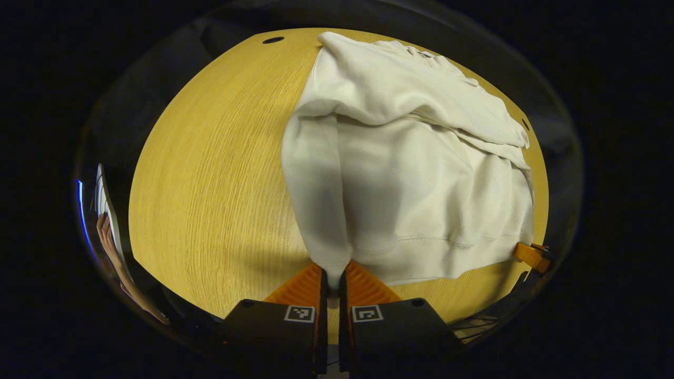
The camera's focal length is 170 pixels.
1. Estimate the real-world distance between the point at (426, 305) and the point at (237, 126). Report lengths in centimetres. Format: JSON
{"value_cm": 21.9}
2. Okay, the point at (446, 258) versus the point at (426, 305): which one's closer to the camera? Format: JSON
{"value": "point at (426, 305)"}
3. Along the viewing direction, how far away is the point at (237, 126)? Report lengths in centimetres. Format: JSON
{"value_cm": 13.6}
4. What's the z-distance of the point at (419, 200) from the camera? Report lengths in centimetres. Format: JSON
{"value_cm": 14.3}
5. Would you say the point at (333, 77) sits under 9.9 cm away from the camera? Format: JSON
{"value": false}
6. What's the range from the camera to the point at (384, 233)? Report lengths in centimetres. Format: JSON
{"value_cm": 14.0}
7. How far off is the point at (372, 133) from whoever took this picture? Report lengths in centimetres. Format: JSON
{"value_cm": 14.1}
